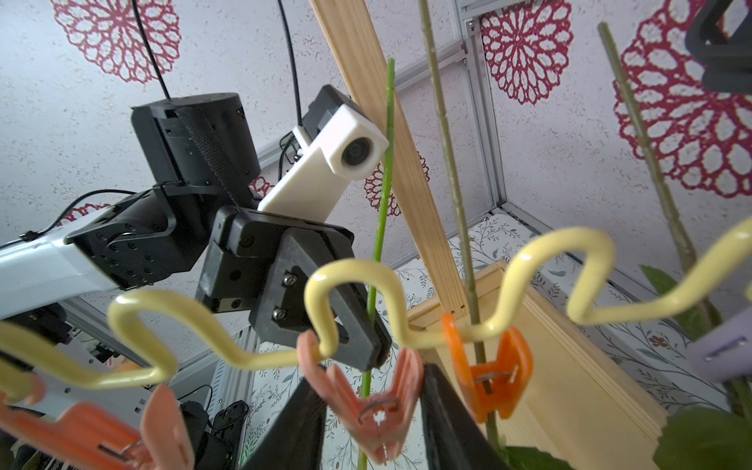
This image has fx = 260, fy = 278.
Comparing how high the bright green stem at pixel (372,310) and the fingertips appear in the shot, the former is higher.
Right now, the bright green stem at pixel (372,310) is 41 mm from the gripper tips.
